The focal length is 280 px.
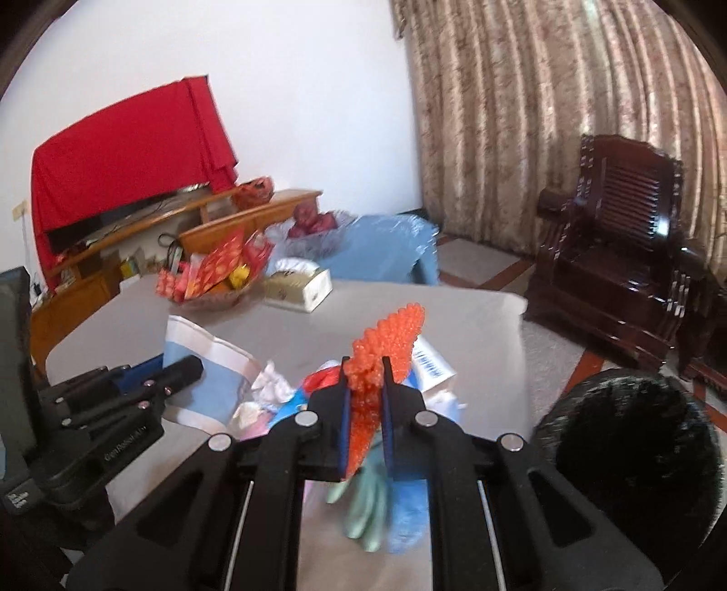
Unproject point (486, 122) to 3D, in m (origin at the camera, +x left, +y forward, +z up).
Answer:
(-0.905, 1.632, 1.305)

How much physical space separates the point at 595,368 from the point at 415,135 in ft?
7.77

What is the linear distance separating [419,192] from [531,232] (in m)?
1.23

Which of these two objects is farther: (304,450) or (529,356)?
(529,356)

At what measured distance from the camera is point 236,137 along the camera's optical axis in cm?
142.2

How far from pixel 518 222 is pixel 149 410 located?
7.098 feet

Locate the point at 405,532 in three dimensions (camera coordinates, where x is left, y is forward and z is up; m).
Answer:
(-0.033, 0.169, -0.196)

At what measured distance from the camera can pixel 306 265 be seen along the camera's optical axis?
0.53 metres

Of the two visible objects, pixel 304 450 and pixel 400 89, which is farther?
pixel 400 89

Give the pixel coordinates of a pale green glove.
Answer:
[364,509]

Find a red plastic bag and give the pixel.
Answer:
(321, 380)

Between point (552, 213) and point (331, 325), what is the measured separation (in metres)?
1.01

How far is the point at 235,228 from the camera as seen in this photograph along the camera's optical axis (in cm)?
128.2

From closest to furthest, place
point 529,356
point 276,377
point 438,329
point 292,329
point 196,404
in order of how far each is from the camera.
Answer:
1. point 196,404
2. point 276,377
3. point 438,329
4. point 292,329
5. point 529,356

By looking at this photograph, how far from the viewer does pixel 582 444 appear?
0.880ft

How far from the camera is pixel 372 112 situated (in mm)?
1935

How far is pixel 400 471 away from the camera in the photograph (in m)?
0.07

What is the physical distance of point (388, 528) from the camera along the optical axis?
17.9 cm

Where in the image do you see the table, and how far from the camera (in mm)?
(477,328), 431 mm

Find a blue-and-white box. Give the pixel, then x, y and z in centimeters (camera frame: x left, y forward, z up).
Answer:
(432, 364), at (-7.3, 29.1, -7.2)

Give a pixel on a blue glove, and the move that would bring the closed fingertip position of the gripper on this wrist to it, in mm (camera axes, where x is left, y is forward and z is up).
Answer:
[409, 505], offset (-35, 48, -131)

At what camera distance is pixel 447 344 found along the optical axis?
40.7cm

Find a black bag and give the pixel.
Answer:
(627, 432)
